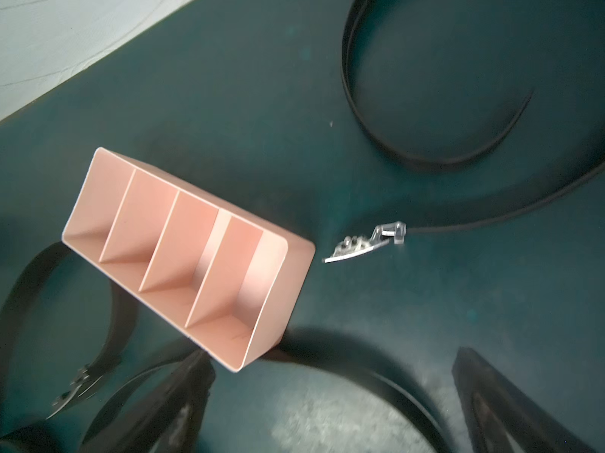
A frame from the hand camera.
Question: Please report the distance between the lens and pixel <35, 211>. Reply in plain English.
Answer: That's 20 in.

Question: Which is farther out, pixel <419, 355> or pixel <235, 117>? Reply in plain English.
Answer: Pixel <235, 117> is further.

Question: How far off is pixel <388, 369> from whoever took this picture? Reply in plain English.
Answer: Somewhere near 10 in.

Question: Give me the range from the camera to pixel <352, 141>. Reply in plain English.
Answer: It's 11 in away.

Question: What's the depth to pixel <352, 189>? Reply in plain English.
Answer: The camera is 11 in from pixel <352, 189>.

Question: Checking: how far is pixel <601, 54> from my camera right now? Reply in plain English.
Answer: Looks like 8 in.

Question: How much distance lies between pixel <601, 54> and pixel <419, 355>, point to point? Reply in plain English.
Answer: 12 in or so.

